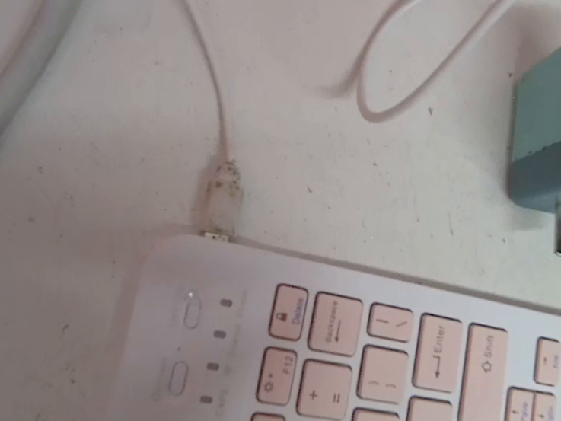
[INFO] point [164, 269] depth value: 14 centimeters
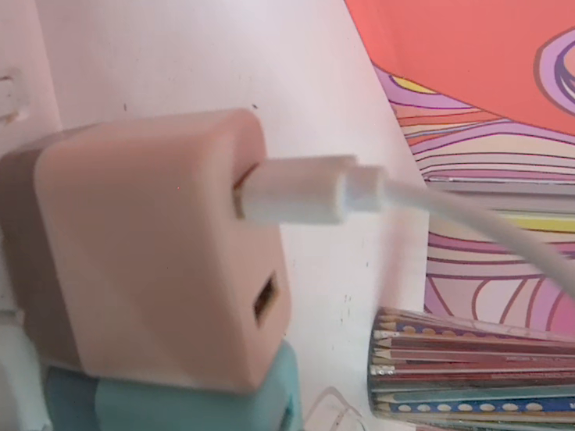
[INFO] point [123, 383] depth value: 10 centimeters
